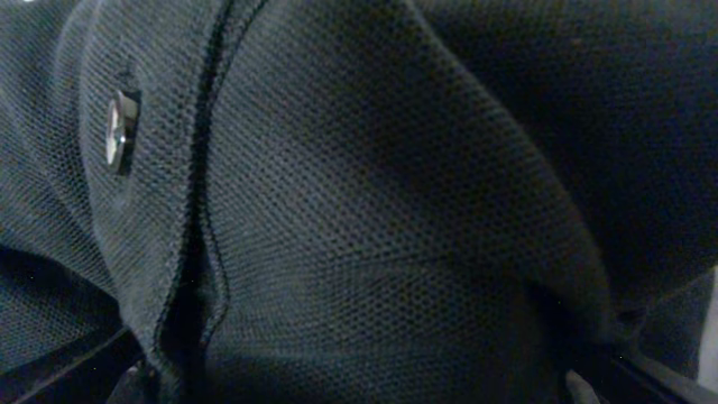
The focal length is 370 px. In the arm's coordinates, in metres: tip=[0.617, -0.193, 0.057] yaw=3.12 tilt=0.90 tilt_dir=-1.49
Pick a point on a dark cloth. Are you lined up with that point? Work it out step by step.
Dark cloth: pixel (415, 161)
Going straight down, the gripper lands at: (354, 334)
Offset right in the image ≈ 0.017 m
Offset up in the image ≈ 0.019 m
Image right, in the arm's axes = (cos(yaw), sin(yaw)) = (cos(3.12), sin(3.12)) = (-1.000, 0.022)
Image up, in the arm's axes = (-sin(yaw), cos(yaw)) = (-0.022, -1.000)
Move = offset right × image right + offset up × image up = 0.017 × (-1.000, 0.022) + 0.019 × (-0.022, -1.000) = (-0.017, -0.019) m
Goal = tip + move = (0.617, -0.193) + (-0.017, -0.019) = (0.600, -0.212) m
Distance to move = √((-0.017)² + (-0.019)²) = 0.025 m
Lined up (within 0.02 m)? 0.025 ≥ 0.02, so no
